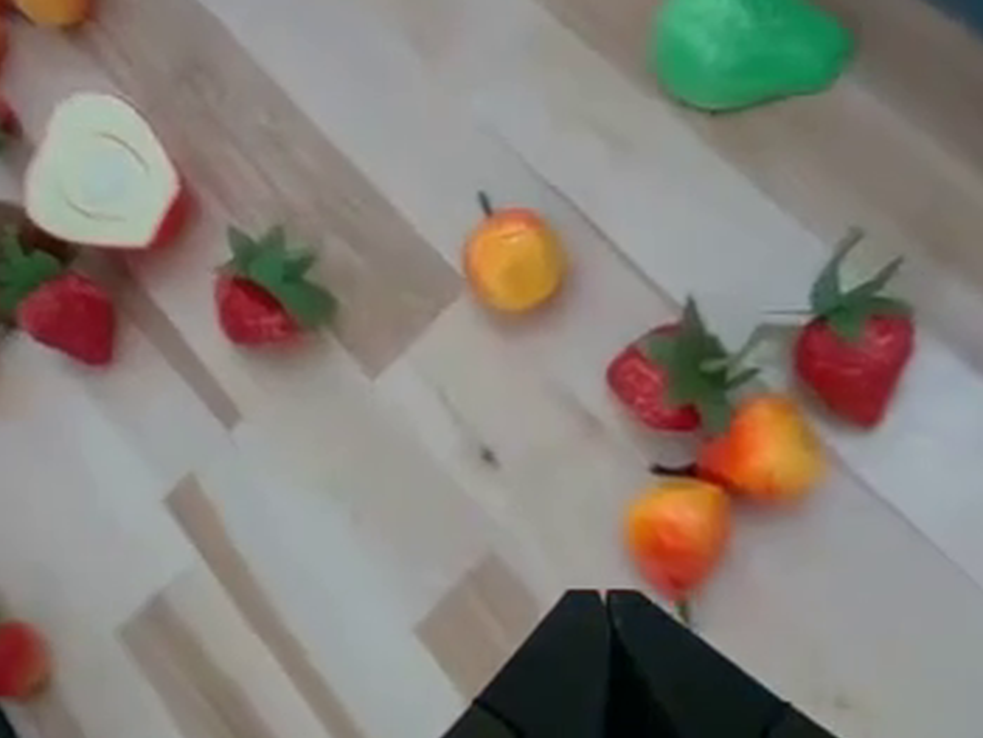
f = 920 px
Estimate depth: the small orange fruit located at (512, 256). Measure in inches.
About 11.0 in from the camera.
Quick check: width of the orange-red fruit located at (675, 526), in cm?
I'd say 3.1 cm.
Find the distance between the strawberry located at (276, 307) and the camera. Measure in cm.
It's 30.6 cm away.
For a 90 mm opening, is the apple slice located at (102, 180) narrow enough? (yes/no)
Yes
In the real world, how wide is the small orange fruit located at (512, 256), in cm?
roughly 3.1 cm
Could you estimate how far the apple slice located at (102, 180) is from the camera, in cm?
33.1 cm from the camera.
